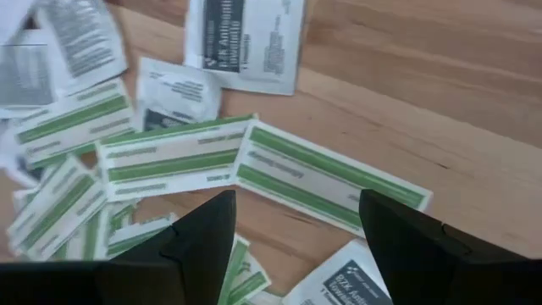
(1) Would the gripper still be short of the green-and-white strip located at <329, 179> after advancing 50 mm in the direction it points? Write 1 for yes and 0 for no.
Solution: 0
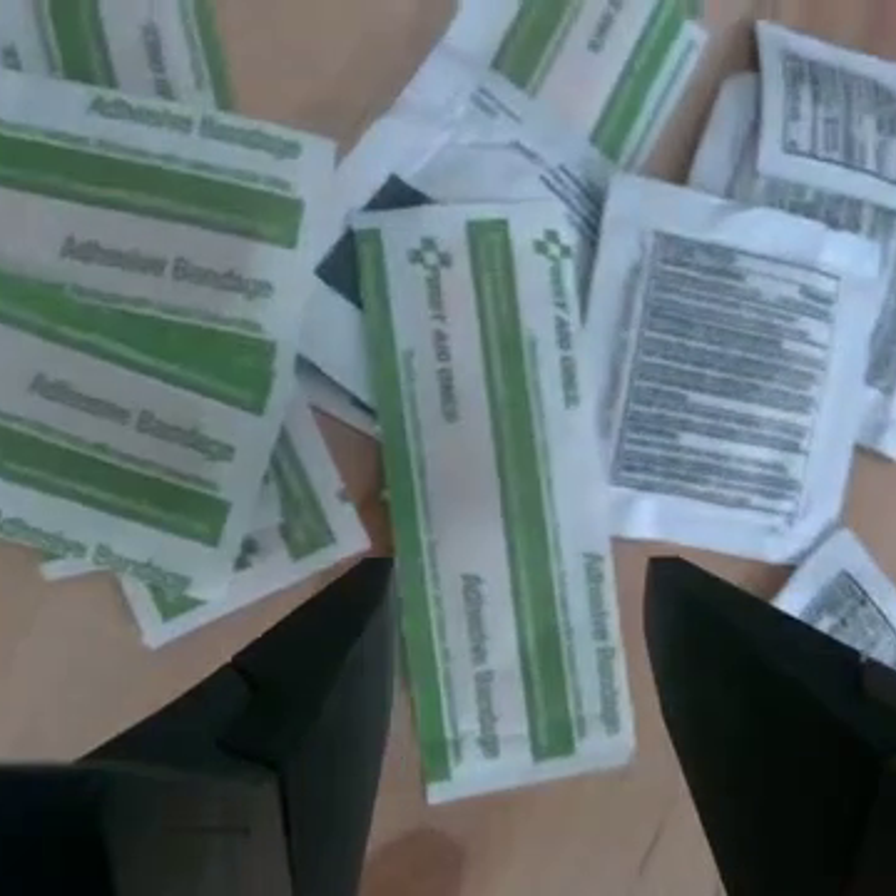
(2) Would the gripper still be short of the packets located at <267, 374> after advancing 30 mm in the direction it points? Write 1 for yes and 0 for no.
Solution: 0
